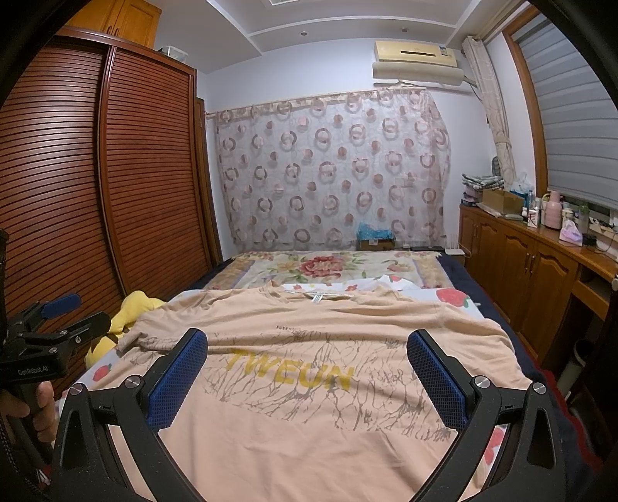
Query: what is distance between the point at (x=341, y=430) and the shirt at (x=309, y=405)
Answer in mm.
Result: 52 millimetres.
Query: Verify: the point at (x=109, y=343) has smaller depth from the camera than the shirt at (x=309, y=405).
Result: Nope.
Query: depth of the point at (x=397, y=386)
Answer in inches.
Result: 9.8 inches.
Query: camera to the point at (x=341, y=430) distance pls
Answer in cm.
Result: 20.5 centimetres.
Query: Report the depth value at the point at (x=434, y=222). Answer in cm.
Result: 197.6 centimetres.
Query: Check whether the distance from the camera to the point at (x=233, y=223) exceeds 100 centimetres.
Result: Yep.
